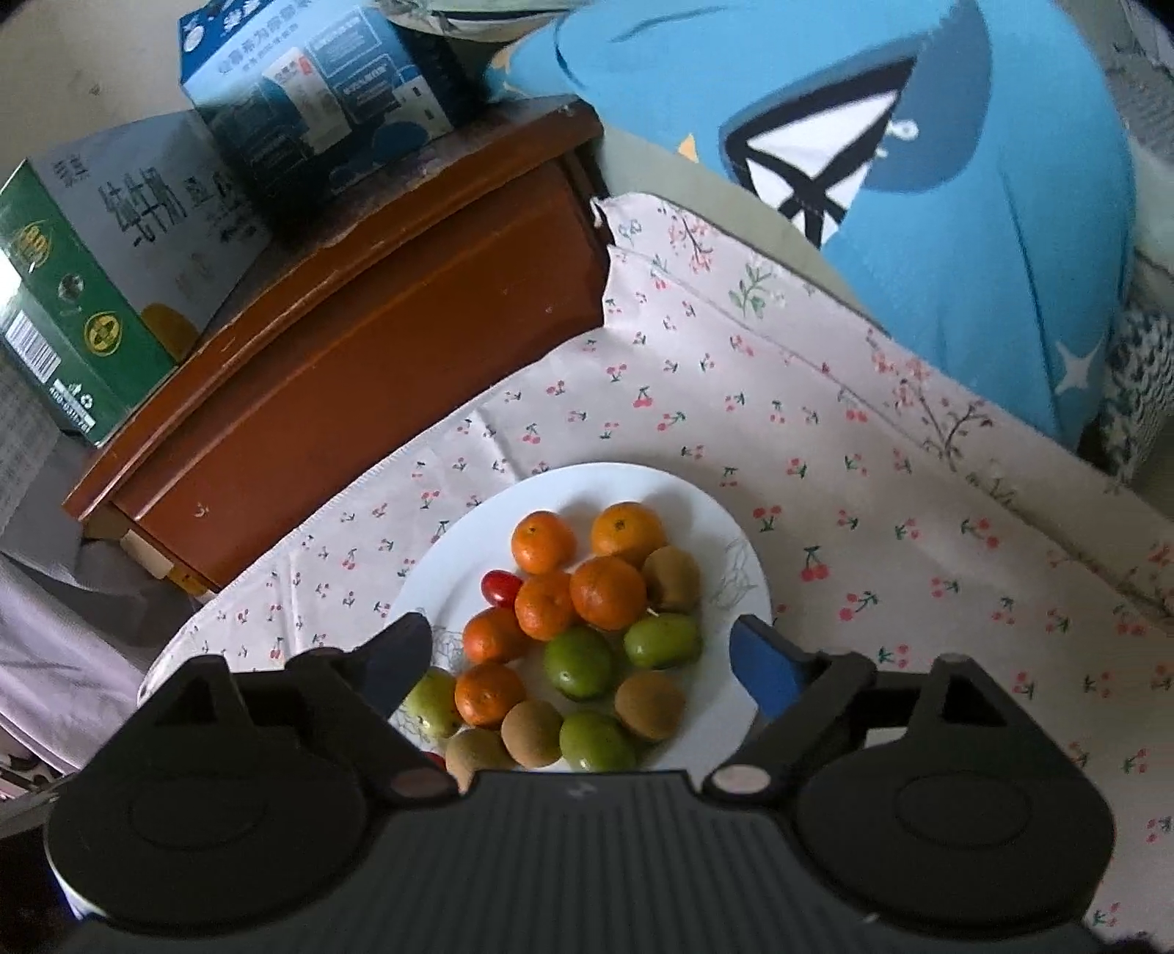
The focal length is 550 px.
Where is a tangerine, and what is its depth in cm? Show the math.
Location: (544, 607)
Opposite edges: (540, 575), (548, 640)
Size in the image = sqrt((548 - 540)^2 + (640 - 575)^2) = 65 px
Real size ≈ 3.0 cm
Distance = focal length * real size / size in the image = 550 * 3.0 / 65 = 25.4 cm
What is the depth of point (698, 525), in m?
0.250
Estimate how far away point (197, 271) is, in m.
0.326
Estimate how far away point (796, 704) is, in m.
0.073
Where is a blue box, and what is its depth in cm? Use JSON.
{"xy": [312, 94], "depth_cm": 36.8}
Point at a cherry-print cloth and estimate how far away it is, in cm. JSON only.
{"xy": [915, 525], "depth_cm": 21.0}
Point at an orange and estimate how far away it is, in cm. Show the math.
Location: (609, 594)
Opposite edges: (609, 555), (609, 631)
Size in the image = 631 - 555 = 76 px
Real size ≈ 3.1 cm
Distance = focal length * real size / size in the image = 550 * 3.1 / 76 = 22.4 cm
